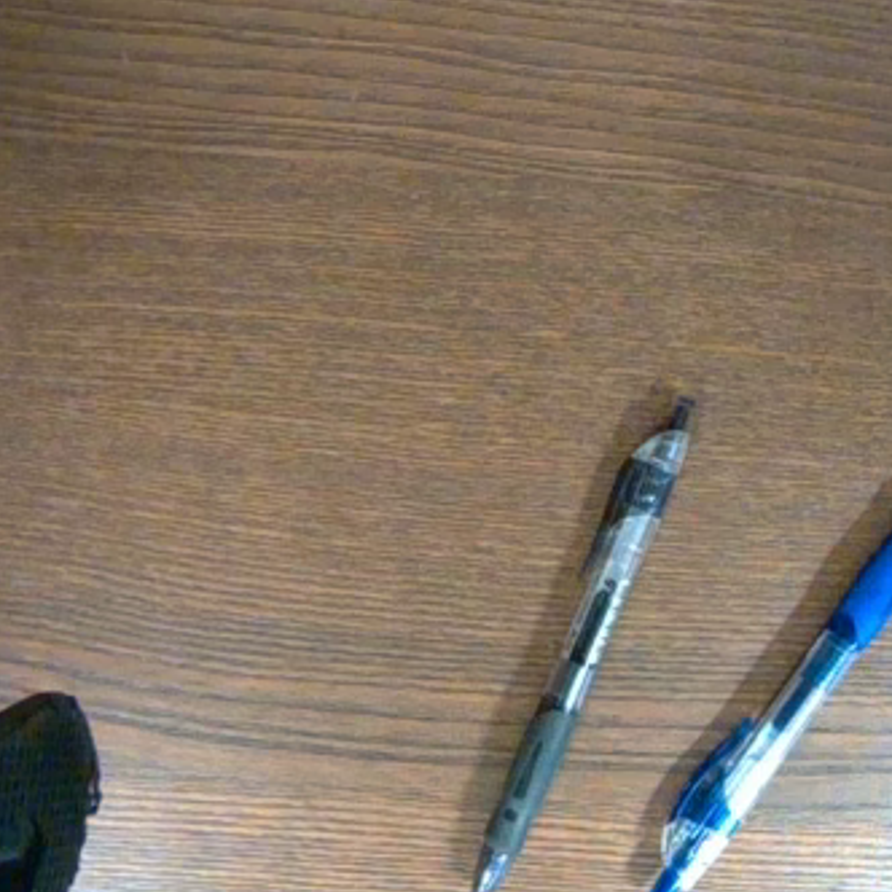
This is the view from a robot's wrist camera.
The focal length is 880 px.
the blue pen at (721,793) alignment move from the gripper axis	2.0 inches to the right, 4.6 inches down
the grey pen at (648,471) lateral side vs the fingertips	right
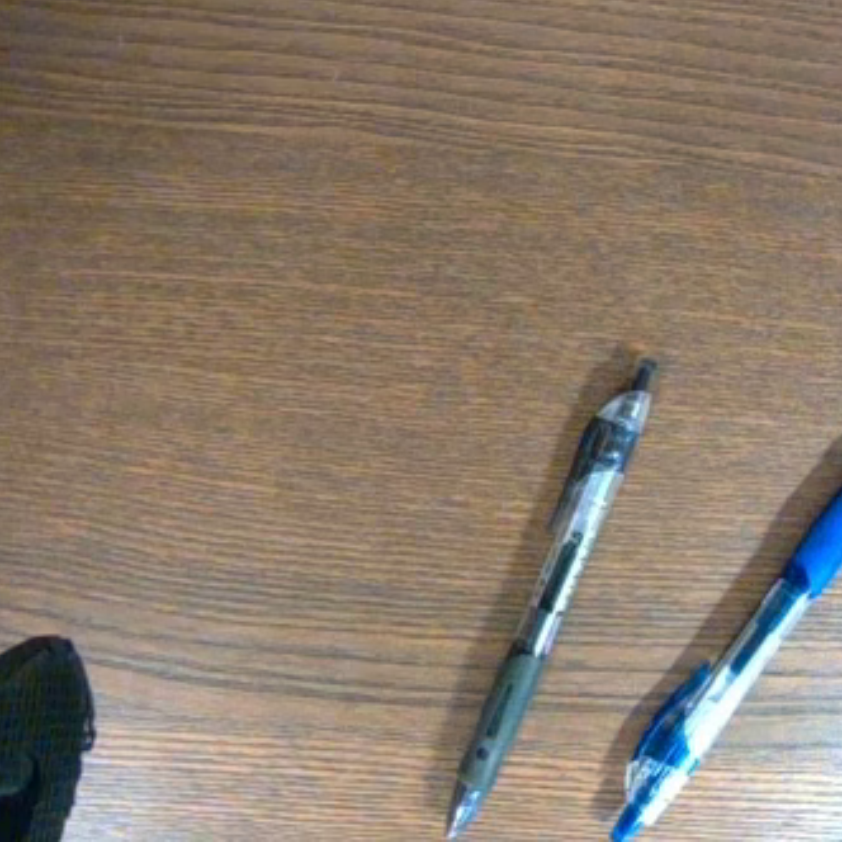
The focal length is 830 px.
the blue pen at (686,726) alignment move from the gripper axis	2.1 inches to the right, 4.5 inches down
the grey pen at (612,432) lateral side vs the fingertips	right
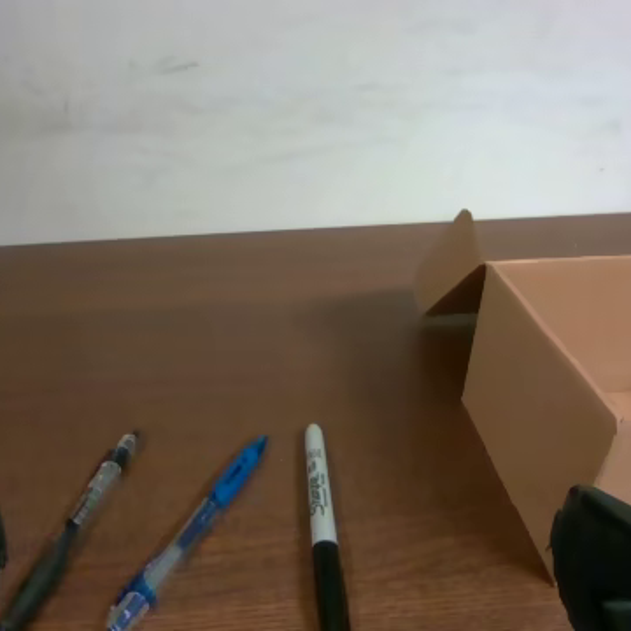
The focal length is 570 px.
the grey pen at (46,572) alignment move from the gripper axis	4.4 inches to the left, 5.9 inches down
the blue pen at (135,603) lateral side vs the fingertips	left
